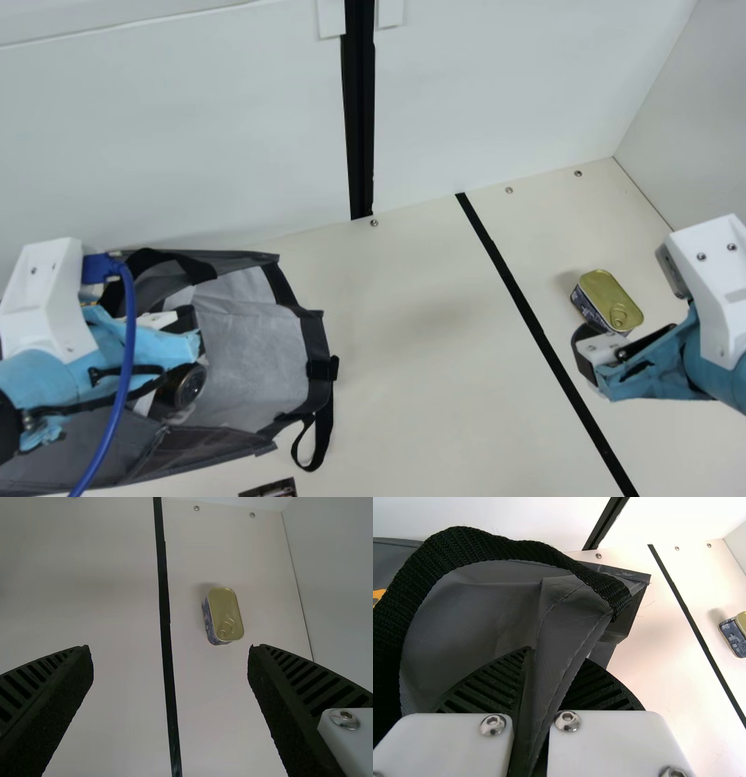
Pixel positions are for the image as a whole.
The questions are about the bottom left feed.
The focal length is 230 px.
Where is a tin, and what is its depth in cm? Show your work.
Position in the image: (225, 614)
Opposite edges: (215, 587), (227, 643)
Apparent size = √((227 - 215)² + (643 - 587)²) = 57 px
True size ≈ 10.5 cm
Depth = focal length · true size / apparent size = 230 · 10.5 / 57 = 42.4 cm
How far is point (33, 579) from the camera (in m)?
0.40
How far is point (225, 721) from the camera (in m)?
0.41
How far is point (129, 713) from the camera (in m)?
0.37
